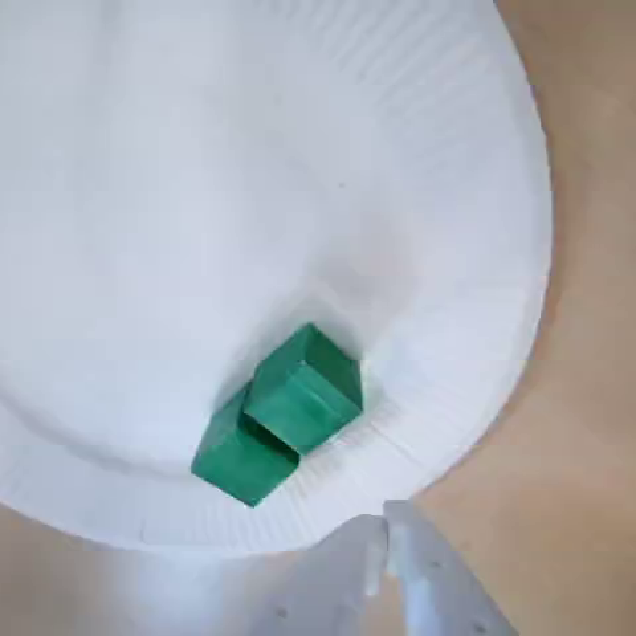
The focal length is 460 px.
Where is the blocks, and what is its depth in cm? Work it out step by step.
Location: (241, 457)
Opposite edges: (214, 484), (344, 354)
Apparent span = sqrt((344 - 214)^2 + (484 - 354)^2) = 184 px
Real span: about 5.7 cm
Distance from the camera = focal length * real span / apparent span = 460 * 5.7 / 184 = 14.2 cm
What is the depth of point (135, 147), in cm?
12.1
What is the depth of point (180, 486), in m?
0.177
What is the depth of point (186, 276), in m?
0.137
